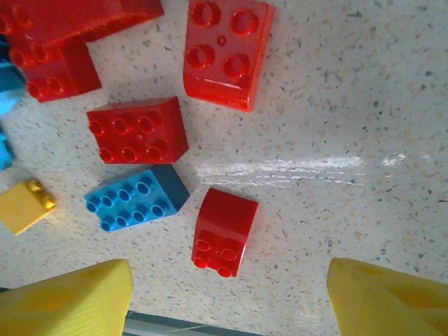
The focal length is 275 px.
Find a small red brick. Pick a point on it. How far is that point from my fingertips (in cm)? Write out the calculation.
Where the fingertips would meet: at (229, 272), depth ~ 9.3 cm
Small red brick: at (224, 231), depth ~ 15.8 cm
Ahead = object depth - fingertip depth = 15.8 - 9.3 = 6.5 cm
Right of the fingertips ~ -0.1 cm
Down from the fingertips ~ 0.0 cm
Total distance = sqrt(ahead**2 + right**2 + down**2) = sqrt(6.5**2 + (-0.1)**2 + 0.0**2) = 6.5 cm
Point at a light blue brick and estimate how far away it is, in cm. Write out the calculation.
Location: (137, 199)
Opposite edges: (128, 176), (146, 222)
Size in the image = sqrt((146 - 128)**2 + (222 - 176)**2) = 49 px
Actual size ~ 3.1 cm
Depth = focal length * actual size / size in the image = 275 * 3.1 / 49 = 17.4 cm
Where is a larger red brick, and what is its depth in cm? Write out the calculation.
Location: (137, 129)
Opposite edges: (95, 140), (184, 128)
Size in the image = sqrt((184 - 95)**2 + (140 - 128)**2) = 90 px
Actual size ~ 4.9 cm
Depth = focal length * actual size / size in the image = 275 * 4.9 / 90 = 15.0 cm
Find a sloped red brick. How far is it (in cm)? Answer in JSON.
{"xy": [226, 48], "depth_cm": 11.0}
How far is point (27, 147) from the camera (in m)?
0.206
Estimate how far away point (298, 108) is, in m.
0.132
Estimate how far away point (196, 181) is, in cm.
17.2
